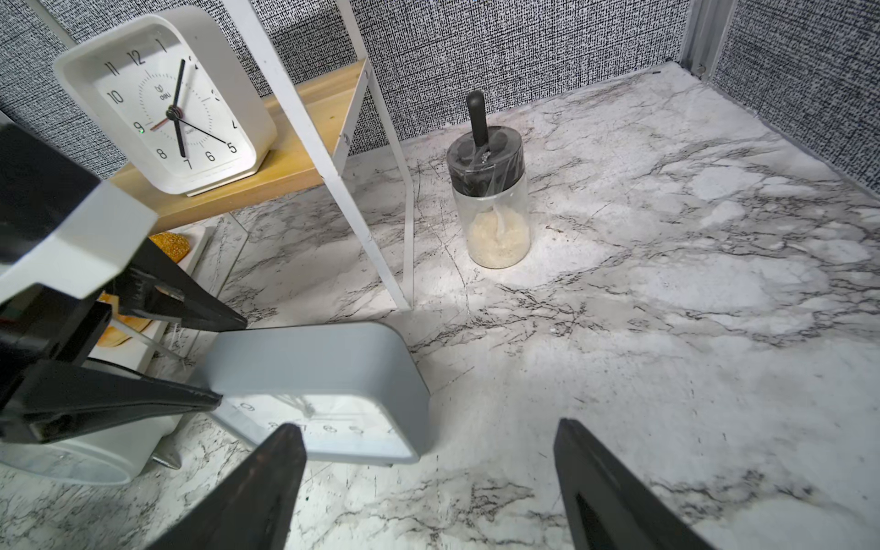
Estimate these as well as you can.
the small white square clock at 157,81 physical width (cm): 9.3
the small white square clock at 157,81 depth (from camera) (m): 0.188
